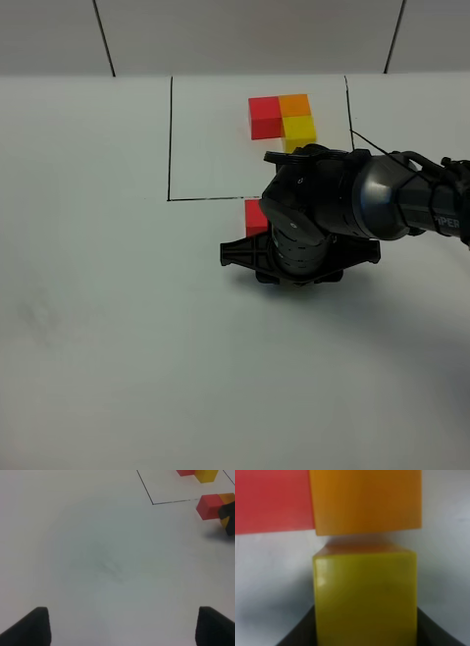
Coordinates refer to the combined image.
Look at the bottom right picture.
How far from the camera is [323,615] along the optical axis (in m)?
0.090

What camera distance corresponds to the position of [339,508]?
0.278 ft

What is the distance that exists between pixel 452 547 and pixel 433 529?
1.5 cm

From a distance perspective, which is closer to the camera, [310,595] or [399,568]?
[399,568]

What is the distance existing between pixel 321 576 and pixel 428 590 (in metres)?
0.072

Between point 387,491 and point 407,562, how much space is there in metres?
0.028

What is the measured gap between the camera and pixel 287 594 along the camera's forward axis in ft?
0.421

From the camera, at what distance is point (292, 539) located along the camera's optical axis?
125 mm

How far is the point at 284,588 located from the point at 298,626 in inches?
1.46

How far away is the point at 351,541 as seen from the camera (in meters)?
0.126

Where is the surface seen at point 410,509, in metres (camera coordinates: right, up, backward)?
(0.022, 0.019, -0.085)

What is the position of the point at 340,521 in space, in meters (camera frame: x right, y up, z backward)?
(-0.005, 0.014, -0.086)

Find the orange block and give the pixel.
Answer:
[365, 499]

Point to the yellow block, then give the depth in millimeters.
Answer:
(365,598), 88 millimeters

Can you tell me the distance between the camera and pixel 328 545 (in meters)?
0.125

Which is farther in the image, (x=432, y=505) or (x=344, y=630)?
(x=432, y=505)

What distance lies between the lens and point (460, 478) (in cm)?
12.2

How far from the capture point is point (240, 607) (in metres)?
0.129
